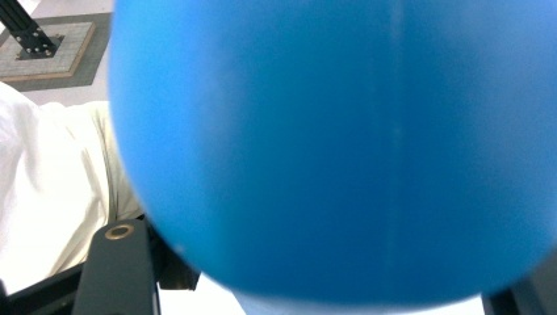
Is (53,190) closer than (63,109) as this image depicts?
Yes

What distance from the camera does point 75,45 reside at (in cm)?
148.8

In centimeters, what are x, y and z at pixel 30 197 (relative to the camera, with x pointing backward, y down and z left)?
(-27.5, 3.9, 24.0)

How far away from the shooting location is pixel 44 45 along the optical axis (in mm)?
1446

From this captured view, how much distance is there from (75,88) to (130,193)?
1.240 m

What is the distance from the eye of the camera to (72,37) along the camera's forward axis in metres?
1.531

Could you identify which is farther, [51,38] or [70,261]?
[51,38]

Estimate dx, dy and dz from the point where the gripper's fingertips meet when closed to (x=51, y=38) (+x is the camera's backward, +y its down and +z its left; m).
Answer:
(-1.399, -0.638, 1.212)

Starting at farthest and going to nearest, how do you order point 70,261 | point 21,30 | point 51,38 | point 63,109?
point 51,38, point 21,30, point 63,109, point 70,261

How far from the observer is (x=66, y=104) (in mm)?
1274

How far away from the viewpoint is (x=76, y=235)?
29.5cm

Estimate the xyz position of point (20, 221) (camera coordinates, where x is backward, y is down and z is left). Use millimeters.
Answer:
(-261, 59, 236)

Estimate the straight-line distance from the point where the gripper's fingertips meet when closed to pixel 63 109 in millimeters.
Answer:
413

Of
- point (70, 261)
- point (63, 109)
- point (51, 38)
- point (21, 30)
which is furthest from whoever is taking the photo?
point (51, 38)

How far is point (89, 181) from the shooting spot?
328 millimetres

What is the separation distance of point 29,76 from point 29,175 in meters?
1.502

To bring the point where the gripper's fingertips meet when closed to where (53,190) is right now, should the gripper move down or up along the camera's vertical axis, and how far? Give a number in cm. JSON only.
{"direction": "down", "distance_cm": 2.9}

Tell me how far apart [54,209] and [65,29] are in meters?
1.784

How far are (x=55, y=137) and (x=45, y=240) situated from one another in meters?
0.123

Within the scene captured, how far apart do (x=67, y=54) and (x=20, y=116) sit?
147.0 cm

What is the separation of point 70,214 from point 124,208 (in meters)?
0.112

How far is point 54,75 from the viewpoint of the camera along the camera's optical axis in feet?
4.521

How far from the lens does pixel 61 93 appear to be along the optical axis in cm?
130.9

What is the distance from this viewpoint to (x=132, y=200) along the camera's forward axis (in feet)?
1.342

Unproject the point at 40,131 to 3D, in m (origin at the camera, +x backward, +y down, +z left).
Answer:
(-0.318, -0.028, 0.266)
